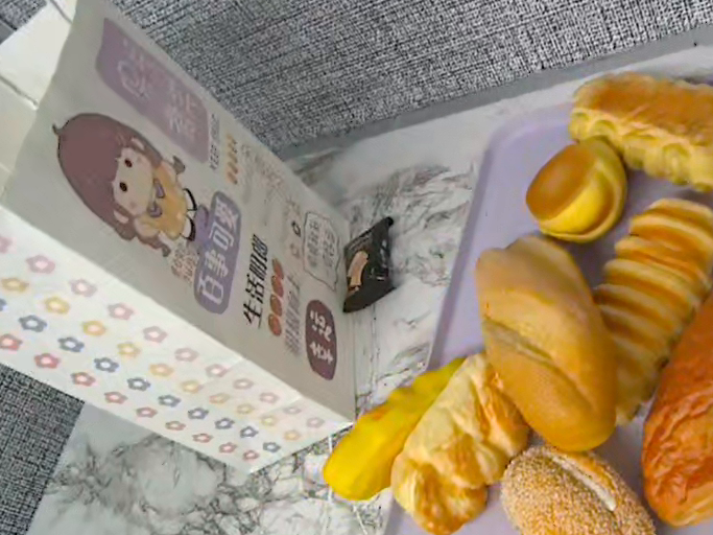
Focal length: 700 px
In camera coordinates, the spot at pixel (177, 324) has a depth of 18.4 inches.
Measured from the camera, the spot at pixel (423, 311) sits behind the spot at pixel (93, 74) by 3.5 inches.
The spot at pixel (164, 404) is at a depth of 20.7 inches.
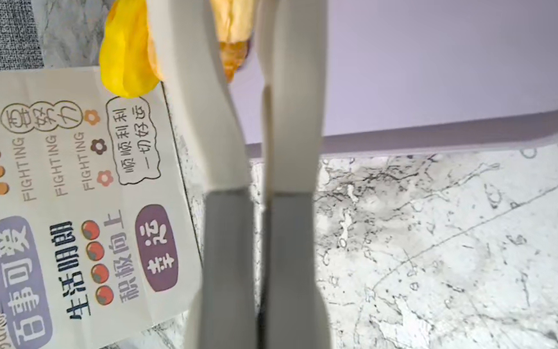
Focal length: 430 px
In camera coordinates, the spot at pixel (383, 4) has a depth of 8.2 inches.
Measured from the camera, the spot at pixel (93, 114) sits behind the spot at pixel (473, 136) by 6.6 inches.
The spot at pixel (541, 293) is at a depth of 7.1 inches.
